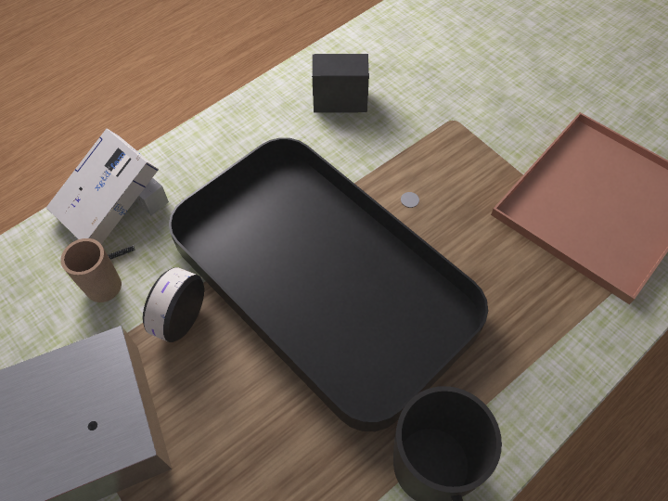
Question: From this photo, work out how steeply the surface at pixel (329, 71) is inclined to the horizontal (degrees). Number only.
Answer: 3

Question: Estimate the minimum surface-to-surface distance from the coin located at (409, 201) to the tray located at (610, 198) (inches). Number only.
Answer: 4

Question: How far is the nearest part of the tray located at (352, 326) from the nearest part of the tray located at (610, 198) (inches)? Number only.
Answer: 5

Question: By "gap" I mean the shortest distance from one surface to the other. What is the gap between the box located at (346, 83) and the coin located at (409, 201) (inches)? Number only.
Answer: 6

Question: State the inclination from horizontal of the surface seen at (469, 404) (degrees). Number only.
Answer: 87

